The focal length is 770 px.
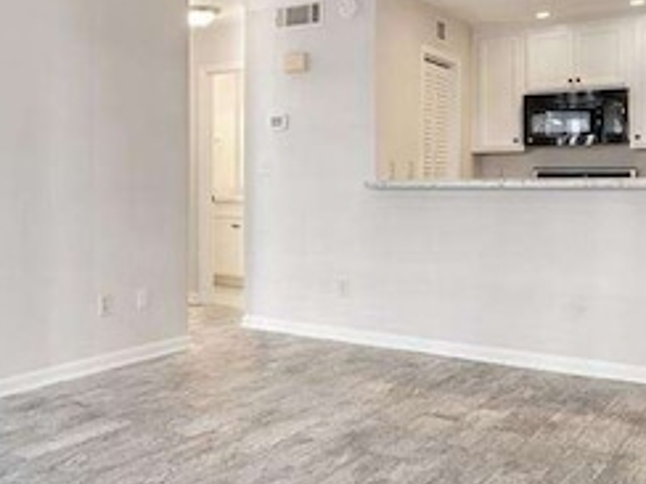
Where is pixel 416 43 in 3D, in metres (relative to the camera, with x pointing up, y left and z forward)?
(1.47, -0.65, 5.85)

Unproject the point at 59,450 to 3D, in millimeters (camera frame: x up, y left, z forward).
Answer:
(-830, 1053, 3004)

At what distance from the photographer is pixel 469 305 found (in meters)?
5.13

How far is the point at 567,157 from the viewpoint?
6880mm

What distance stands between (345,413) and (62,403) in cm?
134

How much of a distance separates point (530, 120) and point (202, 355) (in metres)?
3.55

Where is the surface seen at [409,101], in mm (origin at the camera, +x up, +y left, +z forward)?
(1029, -578, 5779)

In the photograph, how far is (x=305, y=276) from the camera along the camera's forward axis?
5597 mm

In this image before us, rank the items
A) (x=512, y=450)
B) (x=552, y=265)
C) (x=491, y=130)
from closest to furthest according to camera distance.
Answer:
(x=512, y=450)
(x=552, y=265)
(x=491, y=130)

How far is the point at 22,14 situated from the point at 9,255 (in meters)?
1.23

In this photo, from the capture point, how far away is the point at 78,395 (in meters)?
3.78

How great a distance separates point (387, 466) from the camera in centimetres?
312

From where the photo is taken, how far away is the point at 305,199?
5586 mm

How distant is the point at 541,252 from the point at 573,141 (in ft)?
6.49

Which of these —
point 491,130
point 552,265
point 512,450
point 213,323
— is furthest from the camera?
point 491,130

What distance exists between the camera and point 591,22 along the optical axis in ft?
21.4

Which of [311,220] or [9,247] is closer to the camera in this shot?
[9,247]

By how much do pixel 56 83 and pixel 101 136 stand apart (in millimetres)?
443

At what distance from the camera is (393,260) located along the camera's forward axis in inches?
209

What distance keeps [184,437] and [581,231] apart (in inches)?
108

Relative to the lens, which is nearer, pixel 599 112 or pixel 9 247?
pixel 9 247

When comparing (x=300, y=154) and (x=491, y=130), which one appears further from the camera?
(x=491, y=130)

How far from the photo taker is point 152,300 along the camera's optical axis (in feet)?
15.3
